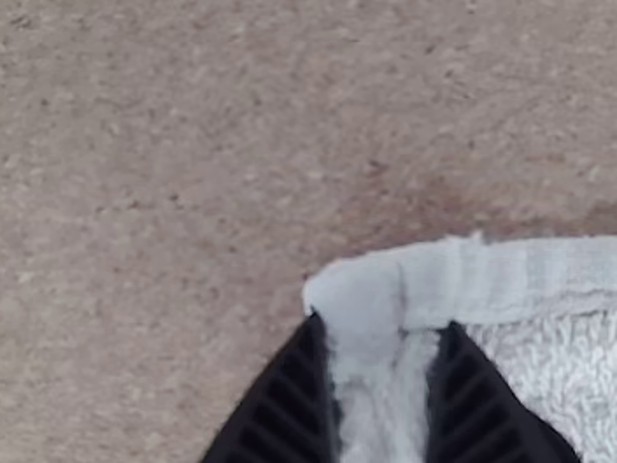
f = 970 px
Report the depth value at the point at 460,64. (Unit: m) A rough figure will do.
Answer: 0.12 m.
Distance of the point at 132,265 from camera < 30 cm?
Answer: Yes.
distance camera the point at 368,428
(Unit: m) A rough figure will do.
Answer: 0.13 m.
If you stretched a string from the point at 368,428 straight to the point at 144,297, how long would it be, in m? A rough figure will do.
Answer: 0.04 m.
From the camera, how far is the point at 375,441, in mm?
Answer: 135 mm.
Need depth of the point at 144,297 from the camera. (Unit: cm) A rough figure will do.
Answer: 13 cm.
